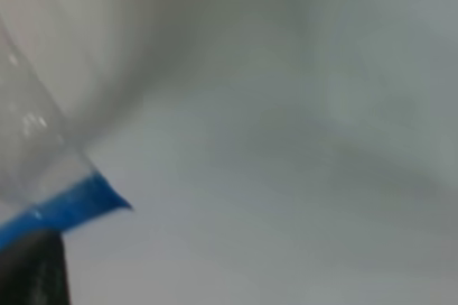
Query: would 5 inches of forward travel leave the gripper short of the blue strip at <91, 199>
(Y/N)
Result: N
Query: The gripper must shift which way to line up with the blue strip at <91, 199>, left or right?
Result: left
